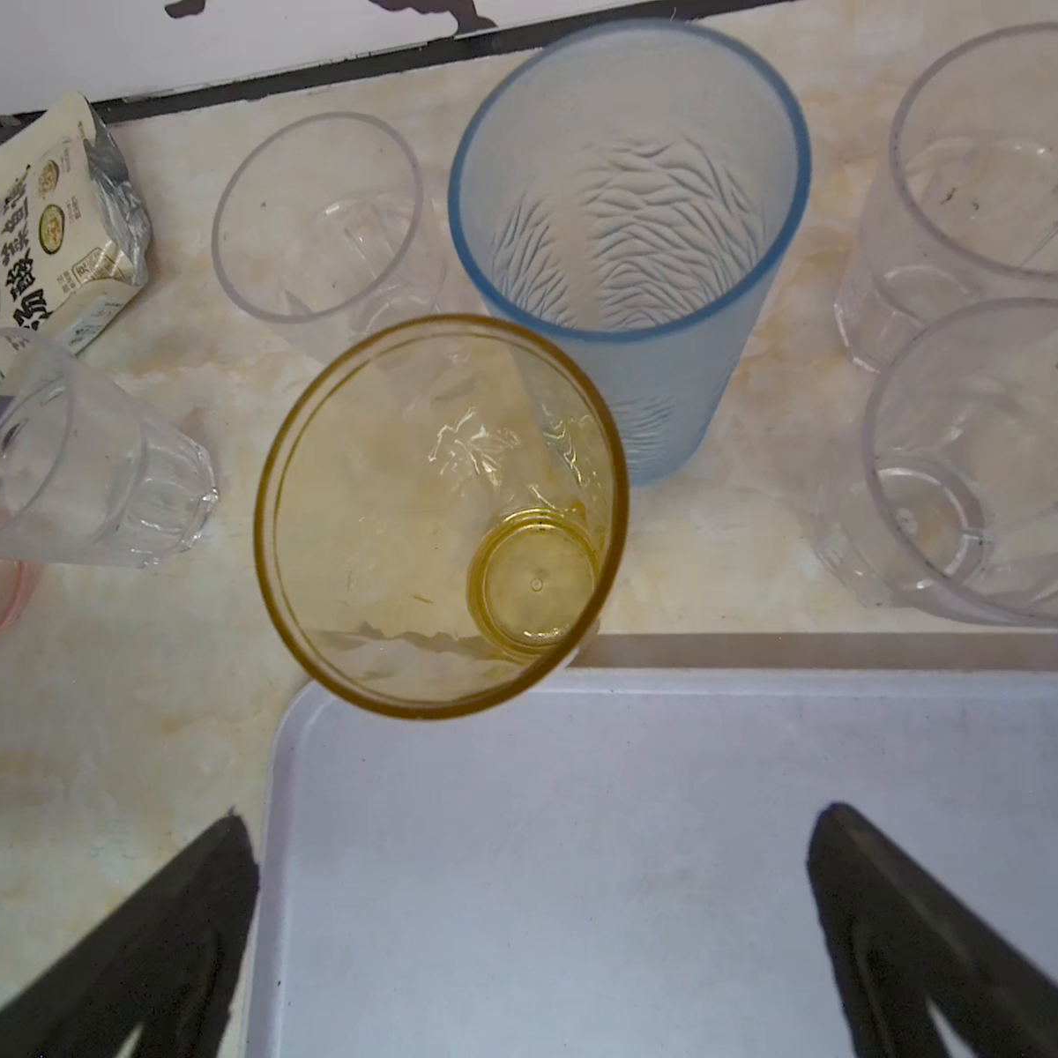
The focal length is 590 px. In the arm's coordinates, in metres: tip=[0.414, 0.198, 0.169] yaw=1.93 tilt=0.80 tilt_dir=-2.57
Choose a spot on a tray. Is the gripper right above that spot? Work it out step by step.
Tray: pixel (535, 883)
Spot straight below the gripper: (606, 759)
Offset right in the picture ≈ -0.028 m
Offset up in the picture ≈ -0.042 m
Picture right, in the arm's axes = (cos(yaw), sin(yaw)) = (cos(1.93), sin(1.93)) = (-0.352, 0.936)
Picture up, in the arm's axes = (-sin(yaw), cos(yaw)) = (-0.936, -0.352)
Move = offset right * picture right + offset up * picture up = -0.028 * (-0.352, 0.936) + (-0.042) * (-0.936, -0.352) = (0.049, -0.011) m
Goal = tip + move = (0.414, 0.198) + (0.049, -0.011) = (0.463, 0.187) m
Length of the move = sqrt(0.049^2 + (-0.011)^2) = 0.050 m
Lined up (within 0.02 m)? 0.050 >= 0.02, so no
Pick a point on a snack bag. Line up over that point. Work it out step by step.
Snack bag: pixel (24, 244)
Spot straight below the gripper: (606, 759)
Offset right in the picture ≈ -0.301 m
Offset up in the picture ≈ 0.245 m
Picture right, in the arm's axes = (cos(yaw), sin(yaw)) = (cos(1.93), sin(1.93)) = (-0.352, 0.936)
Picture up, in the arm's axes = (-sin(yaw), cos(yaw)) = (-0.936, -0.352)
Move = offset right * picture right + offset up * picture up = -0.301 * (-0.352, 0.936) + 0.245 * (-0.936, -0.352) = (-0.123, -0.368) m
Goal = tip + move = (0.414, 0.198) + (-0.123, -0.368) = (0.291, -0.170) m
Length of the move = sqrt((-0.123)^2 + (-0.368)^2) = 0.388 m
Lined up before moving (within 0.02 m)? 0.388 >= 0.02, so no
